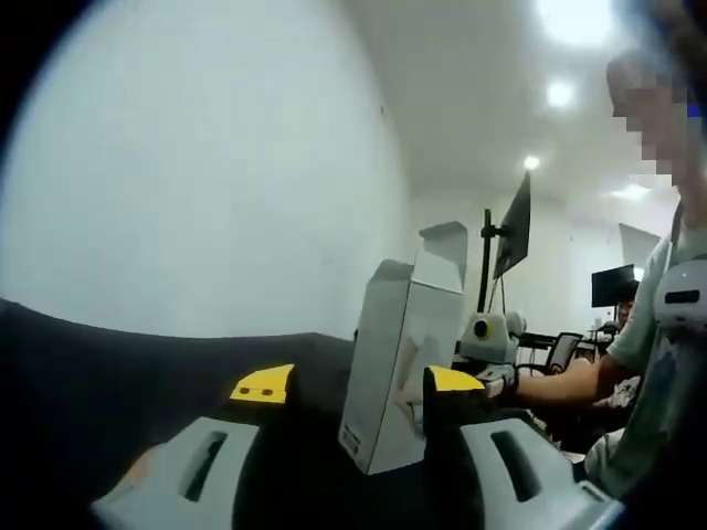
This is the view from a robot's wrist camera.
depth difference (point [525, 299] farther than point [243, 389]): 198 cm
distance from point [168, 192] to point [421, 94]: 183 cm
depth reading for point [421, 94]: 142 cm
true distance point [525, 299] to point [262, 330]: 255 cm
deeper object, point [262, 330] vs point [412, 378]: Point [262, 330]
depth to point [168, 192]: 33 cm
point [538, 261] depth value: 206 cm
3D distance between point [243, 389] and point [538, 261]: 288 cm
